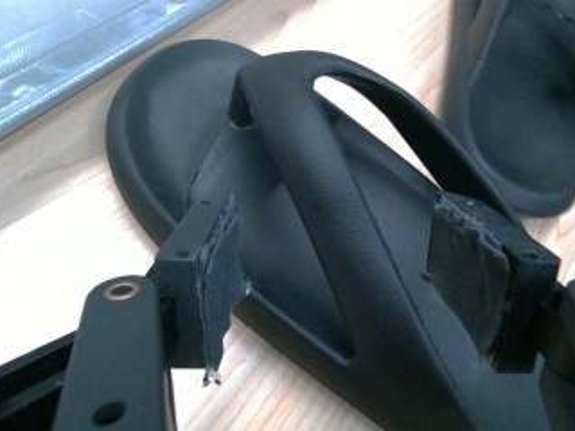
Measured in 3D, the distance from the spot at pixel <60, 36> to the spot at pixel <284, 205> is 16 centimeters.
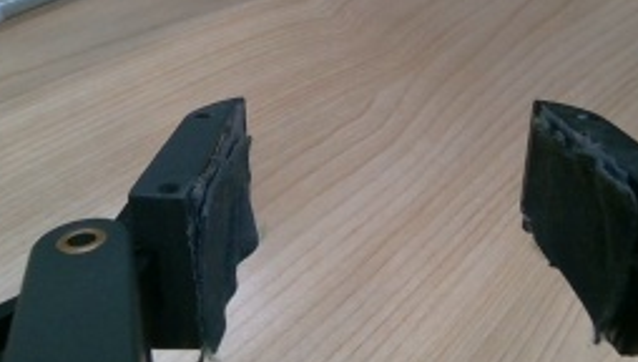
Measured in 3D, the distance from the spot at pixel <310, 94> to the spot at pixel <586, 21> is 18 centimeters.
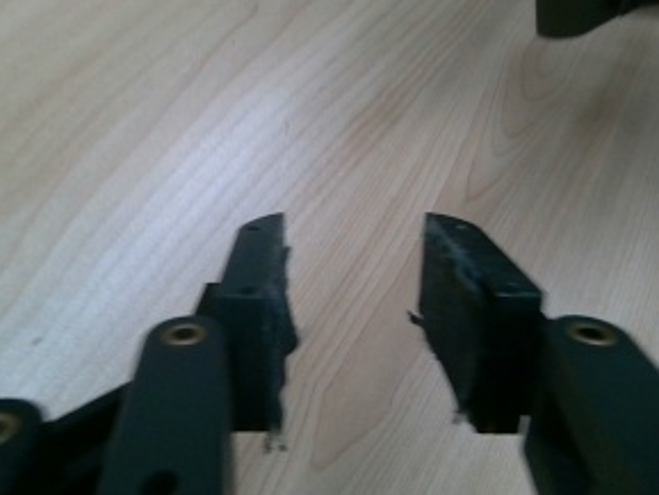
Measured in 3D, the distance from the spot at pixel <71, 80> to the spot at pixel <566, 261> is 22 centimeters.
